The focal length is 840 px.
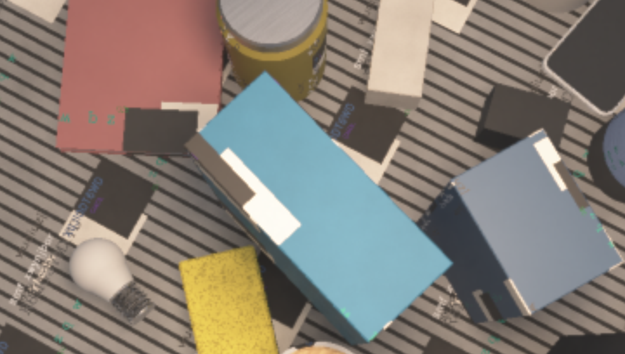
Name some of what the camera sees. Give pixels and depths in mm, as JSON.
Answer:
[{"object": "sponge", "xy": [230, 311], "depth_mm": 650}]

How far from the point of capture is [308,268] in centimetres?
45.6

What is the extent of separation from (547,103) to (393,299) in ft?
0.920

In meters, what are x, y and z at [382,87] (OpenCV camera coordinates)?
(0.055, -0.070, 0.672)

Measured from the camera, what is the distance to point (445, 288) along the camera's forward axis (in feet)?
2.226

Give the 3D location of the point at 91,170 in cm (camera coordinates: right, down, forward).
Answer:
(-18.5, -0.5, 69.9)

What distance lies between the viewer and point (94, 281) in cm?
64.2

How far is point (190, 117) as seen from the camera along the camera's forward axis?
2.276 ft

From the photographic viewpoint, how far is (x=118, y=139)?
690mm

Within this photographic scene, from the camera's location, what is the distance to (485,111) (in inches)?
26.86

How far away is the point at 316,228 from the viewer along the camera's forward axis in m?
0.461

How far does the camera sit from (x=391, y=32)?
0.682 metres

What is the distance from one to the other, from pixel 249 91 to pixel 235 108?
0.013 meters
